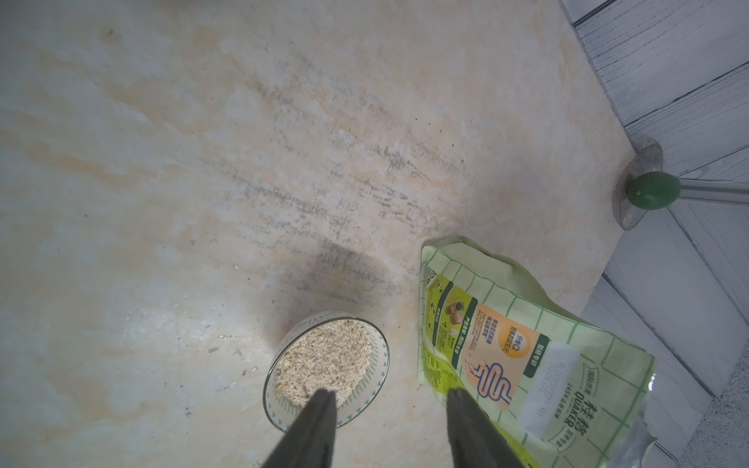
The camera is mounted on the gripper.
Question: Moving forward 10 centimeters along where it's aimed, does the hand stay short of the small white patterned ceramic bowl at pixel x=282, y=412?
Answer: No.

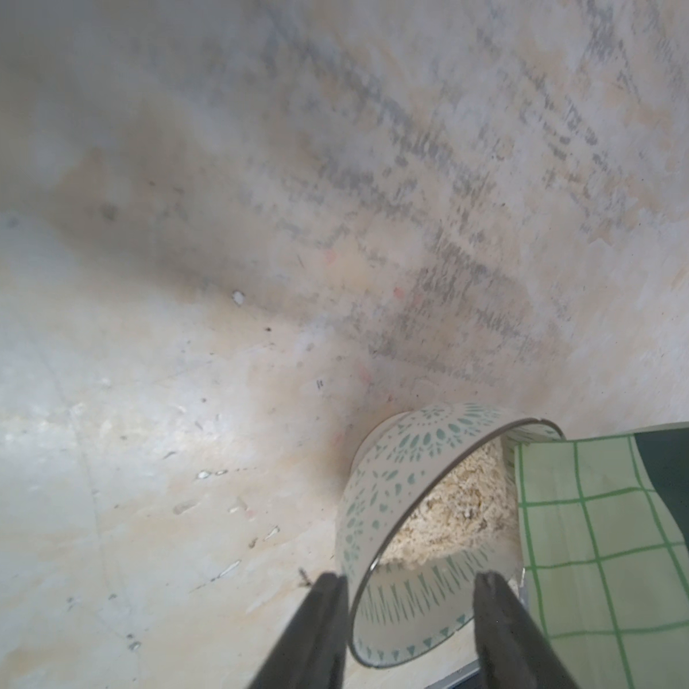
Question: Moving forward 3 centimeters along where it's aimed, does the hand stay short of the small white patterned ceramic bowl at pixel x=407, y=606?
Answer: Yes.

